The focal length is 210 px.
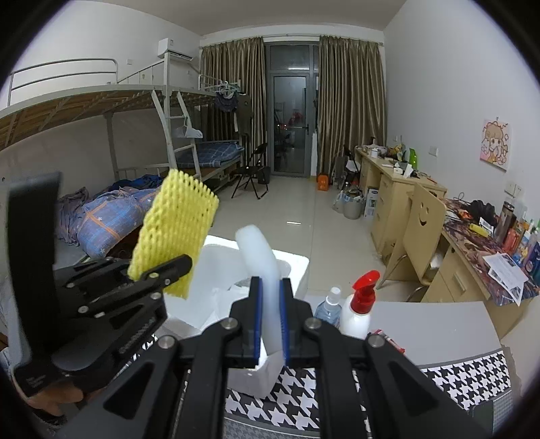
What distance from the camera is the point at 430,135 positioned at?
4.792 feet

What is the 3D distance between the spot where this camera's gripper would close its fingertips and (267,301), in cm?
1.0

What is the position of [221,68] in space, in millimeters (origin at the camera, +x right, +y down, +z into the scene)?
(-892, -2962, 2862)

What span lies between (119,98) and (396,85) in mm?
3472

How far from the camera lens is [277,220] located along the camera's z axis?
7.686 ft

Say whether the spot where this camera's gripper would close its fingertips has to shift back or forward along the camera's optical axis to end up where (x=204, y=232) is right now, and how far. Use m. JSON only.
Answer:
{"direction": "forward", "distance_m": 0.071}

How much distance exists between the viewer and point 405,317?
0.345 m

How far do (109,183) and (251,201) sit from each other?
1911 mm

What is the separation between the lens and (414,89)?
1579 mm

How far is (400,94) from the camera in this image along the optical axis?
202.2 centimetres

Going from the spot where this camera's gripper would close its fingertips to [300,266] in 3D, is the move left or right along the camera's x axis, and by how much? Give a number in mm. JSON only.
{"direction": "right", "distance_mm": 39}

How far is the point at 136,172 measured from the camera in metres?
2.071

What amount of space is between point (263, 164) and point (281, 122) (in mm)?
862

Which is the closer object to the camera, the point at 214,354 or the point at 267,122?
the point at 214,354

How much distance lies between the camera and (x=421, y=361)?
247mm

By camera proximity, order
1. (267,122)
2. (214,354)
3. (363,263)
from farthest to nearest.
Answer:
1. (267,122)
2. (363,263)
3. (214,354)

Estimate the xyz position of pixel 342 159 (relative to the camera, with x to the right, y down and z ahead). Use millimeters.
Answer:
(1090, -1075, 2888)

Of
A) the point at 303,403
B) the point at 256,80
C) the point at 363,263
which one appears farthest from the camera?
the point at 256,80

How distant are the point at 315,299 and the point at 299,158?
11.732 feet

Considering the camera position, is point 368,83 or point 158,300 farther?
point 368,83

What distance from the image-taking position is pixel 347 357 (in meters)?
0.057

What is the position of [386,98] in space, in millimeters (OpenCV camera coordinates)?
(1962, -2213, 2559)

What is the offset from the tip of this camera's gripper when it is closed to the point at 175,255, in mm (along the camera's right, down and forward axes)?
(-87, -13, 43)

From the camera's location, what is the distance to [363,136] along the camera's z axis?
2995 mm

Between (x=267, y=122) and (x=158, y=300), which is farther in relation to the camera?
(x=267, y=122)

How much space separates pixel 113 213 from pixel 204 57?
3661mm

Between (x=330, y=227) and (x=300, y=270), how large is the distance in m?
2.038
